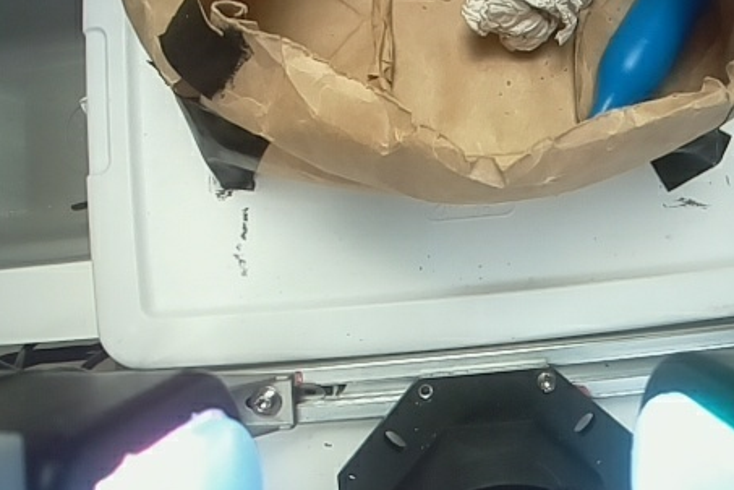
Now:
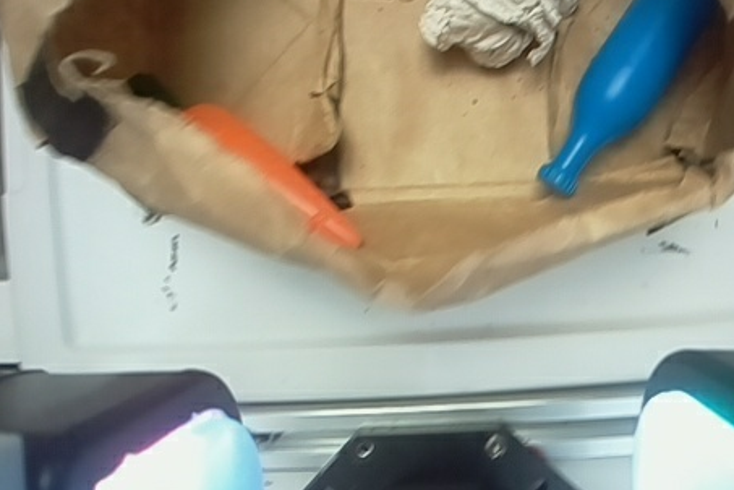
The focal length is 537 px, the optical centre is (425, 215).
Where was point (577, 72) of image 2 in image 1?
[597, 53]
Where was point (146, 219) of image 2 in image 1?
[220, 193]
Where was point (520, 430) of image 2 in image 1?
[566, 371]
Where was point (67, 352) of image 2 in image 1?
[145, 319]
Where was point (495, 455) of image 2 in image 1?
[546, 389]
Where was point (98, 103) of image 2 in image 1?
[241, 34]
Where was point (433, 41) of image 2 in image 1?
[475, 26]
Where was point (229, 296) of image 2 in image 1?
[295, 260]
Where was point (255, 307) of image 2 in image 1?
[319, 269]
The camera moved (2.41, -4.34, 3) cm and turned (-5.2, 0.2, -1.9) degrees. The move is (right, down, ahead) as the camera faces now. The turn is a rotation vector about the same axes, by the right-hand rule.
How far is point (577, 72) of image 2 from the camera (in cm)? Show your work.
Match in image 1: (597, 53)
Lens distortion: small
With the camera's turn undone = (597, 53) rotated by (5.2, -0.2, 1.9) degrees = (607, 4)
Disparity in y = 4 − 72 = -68 px
Pixels from centre = 4 − 215 = -211 px
Depth = (focal length × move down − pixels from centre × move ahead) / disparity = (537 × (-4.34) − (-211) × 3) / (-68) = (-2330.58 − (-633)) / (-68) = -1697.58 / (-68) = 25.0 cm
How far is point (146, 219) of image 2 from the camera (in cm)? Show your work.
Match in image 1: (220, 193)
Lens distortion: small
With the camera's turn undone = (220, 193) rotated by (5.2, -0.2, 1.9) degrees = (218, 137)
Disparity in y = 137 − 219 = -82 px
Pixels from centre = 137 − 215 = -78 px
Depth = (focal length × move down − pixels from centre × move ahead) / disparity = (537 × (-4.34) − (-78) × 3) / (-82) = (-2330.58 − (-234)) / (-82) = -2096.58 / (-82) = 25.6 cm
